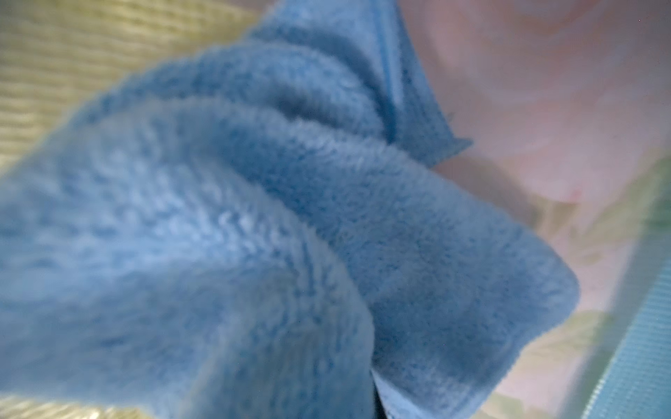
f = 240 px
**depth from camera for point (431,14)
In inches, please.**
3.1 inches

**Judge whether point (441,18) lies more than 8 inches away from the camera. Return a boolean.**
False

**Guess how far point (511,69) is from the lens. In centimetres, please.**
8.5 centimetres

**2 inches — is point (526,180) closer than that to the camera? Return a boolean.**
False

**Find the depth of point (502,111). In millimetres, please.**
88 millimetres

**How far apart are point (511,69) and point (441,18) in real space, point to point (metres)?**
0.031 metres

